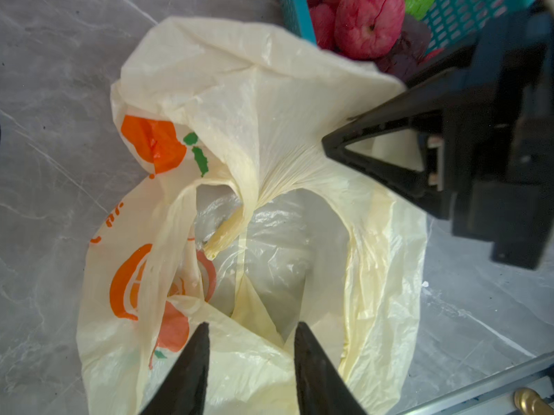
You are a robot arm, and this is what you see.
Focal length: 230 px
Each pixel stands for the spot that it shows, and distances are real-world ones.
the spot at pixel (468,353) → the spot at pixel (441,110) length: 356 mm
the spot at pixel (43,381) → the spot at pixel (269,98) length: 342 mm
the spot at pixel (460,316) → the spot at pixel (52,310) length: 494 mm
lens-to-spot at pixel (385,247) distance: 182 mm
